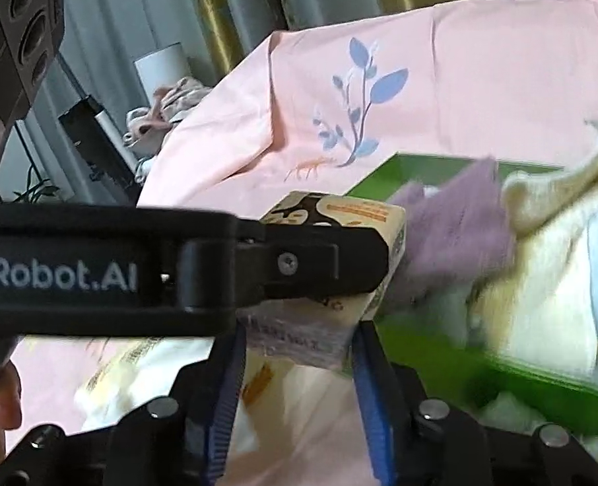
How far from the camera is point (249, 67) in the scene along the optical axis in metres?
0.66

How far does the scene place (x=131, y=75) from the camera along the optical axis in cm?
139.9

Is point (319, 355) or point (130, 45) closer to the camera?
point (319, 355)

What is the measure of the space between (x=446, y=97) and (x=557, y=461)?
50.0cm

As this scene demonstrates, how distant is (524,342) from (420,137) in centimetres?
37.9

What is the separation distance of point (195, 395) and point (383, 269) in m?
0.06

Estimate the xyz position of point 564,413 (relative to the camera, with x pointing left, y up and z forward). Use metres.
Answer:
(-0.117, -0.077, 0.139)

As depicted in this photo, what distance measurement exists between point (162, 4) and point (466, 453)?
147.0 centimetres

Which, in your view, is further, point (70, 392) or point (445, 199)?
point (70, 392)

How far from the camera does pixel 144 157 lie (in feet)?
2.78

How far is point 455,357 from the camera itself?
0.17 meters

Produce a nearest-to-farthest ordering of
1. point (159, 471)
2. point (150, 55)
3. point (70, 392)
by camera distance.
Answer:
point (159, 471) < point (70, 392) < point (150, 55)

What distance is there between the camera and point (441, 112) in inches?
19.13

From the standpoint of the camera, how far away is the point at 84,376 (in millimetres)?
332

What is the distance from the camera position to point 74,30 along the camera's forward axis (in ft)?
4.55

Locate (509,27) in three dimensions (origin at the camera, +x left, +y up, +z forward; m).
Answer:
(-0.274, 0.277, 0.419)

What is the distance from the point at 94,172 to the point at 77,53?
0.65 meters

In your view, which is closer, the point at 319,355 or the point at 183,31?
the point at 319,355

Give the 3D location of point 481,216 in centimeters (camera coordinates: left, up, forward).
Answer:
(-9.6, 1.3, 19.7)

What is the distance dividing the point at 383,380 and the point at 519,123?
453 millimetres

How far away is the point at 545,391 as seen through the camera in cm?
14.1

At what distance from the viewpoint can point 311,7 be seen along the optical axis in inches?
36.46

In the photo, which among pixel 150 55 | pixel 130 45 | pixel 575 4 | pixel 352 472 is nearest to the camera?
pixel 352 472
